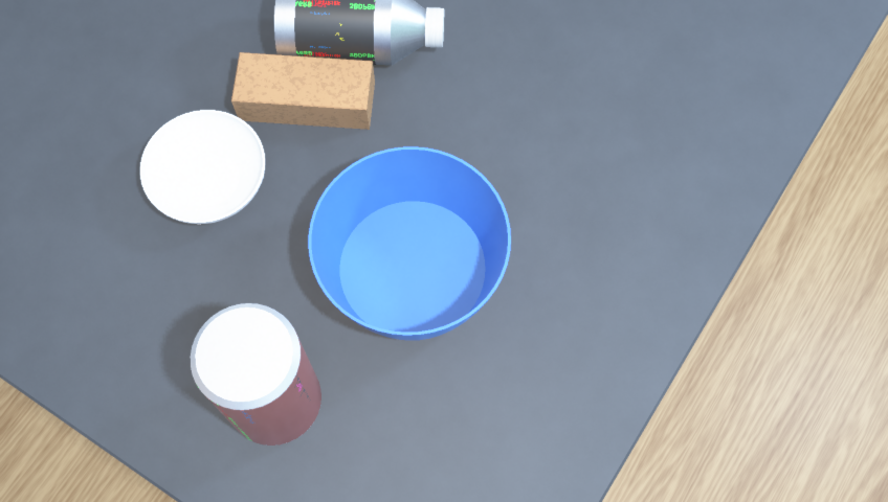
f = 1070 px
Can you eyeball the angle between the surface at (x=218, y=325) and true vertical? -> 89°
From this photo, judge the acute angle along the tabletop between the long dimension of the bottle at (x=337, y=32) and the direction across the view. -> 3°
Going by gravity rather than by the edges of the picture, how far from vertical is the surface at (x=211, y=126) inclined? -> 44°
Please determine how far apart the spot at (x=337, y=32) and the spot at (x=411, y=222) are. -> 152 mm
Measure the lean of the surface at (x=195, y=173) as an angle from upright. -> 90°
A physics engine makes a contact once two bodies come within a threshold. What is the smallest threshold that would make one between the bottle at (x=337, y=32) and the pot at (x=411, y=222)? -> 94 mm
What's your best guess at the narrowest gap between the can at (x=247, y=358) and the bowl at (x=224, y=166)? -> 101 mm
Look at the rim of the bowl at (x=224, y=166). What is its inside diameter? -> 89 mm
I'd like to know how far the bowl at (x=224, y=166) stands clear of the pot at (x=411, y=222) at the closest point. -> 62 mm
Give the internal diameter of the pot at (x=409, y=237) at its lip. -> 134 mm
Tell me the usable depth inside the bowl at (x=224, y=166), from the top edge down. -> 23 mm
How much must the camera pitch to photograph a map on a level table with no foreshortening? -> 21°
